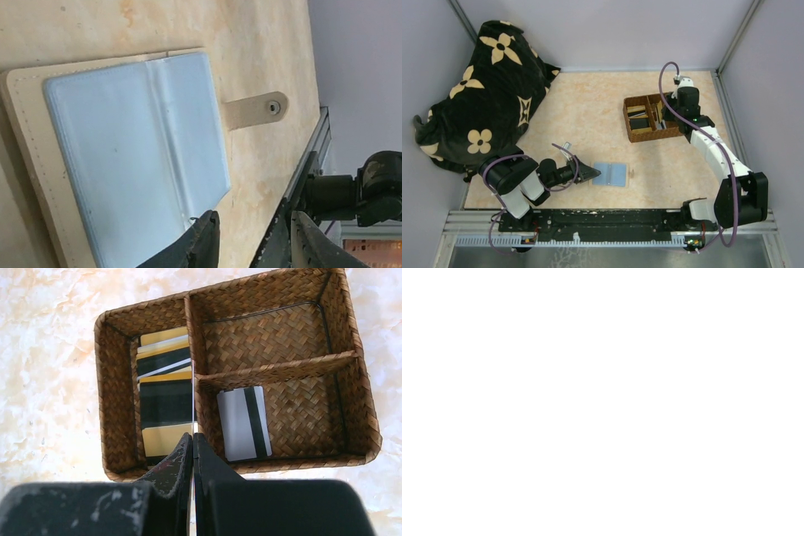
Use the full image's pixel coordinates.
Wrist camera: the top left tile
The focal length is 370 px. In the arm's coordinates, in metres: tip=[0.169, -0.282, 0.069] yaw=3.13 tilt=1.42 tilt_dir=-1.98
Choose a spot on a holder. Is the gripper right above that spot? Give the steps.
Holder: pixel (136, 154)
Going straight down, the gripper lands at: (139, 224)
Offset right in the image ≈ -0.011 m
Offset up in the image ≈ 0.031 m
Image right, in the arm's axes = (cos(yaw), sin(yaw)) = (cos(3.13), sin(3.13)) = (-1.000, 0.012)
Image up, in the arm's axes = (-sin(yaw), cos(yaw)) = (-0.012, -1.000)
Move = offset right × image right + offset up × image up = -0.011 × (-1.000, 0.012) + 0.031 × (-0.012, -1.000) = (0.011, -0.031) m
Goal = tip + move = (0.169, -0.282) + (0.011, -0.031) = (0.180, -0.313) m
Distance to move = √(0.011² + (-0.031)²) = 0.033 m
Lined up (within 0.02 m)? 0.033 ≥ 0.02, so no
